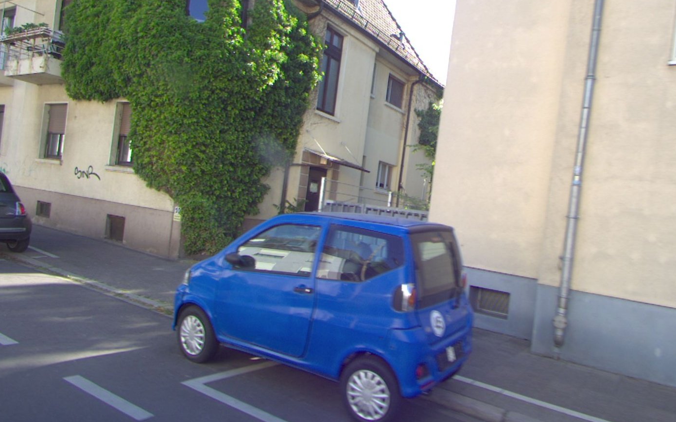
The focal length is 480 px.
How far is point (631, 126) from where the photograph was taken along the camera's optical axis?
17.8ft

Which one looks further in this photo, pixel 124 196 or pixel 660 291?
pixel 124 196

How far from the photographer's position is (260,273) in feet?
13.9

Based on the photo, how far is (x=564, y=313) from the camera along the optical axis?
5597mm

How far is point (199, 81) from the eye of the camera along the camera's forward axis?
34.1ft

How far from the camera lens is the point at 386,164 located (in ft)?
58.9

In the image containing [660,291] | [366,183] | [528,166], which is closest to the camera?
[660,291]

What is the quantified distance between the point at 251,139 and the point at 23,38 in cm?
673

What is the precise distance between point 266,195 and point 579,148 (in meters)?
8.82

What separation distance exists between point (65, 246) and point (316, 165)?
6.31 metres

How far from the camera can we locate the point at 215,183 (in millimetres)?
11296

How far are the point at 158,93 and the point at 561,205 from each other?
833cm

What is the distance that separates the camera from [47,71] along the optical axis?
13058 mm

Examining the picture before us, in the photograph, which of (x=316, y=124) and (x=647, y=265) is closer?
(x=647, y=265)

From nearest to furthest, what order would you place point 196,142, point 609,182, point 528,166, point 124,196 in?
point 609,182
point 528,166
point 196,142
point 124,196

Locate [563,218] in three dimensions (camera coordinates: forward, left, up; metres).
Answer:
(5.85, -2.87, -0.09)

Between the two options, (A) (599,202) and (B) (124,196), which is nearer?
(A) (599,202)

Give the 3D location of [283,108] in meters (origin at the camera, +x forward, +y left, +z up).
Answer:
(12.46, 1.36, 2.52)

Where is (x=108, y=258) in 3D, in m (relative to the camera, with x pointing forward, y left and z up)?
(10.25, 4.62, -0.94)

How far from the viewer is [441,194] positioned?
24.8ft

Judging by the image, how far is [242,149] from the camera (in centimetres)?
1185

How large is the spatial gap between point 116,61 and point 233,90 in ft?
8.10

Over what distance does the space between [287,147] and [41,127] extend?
7308 millimetres
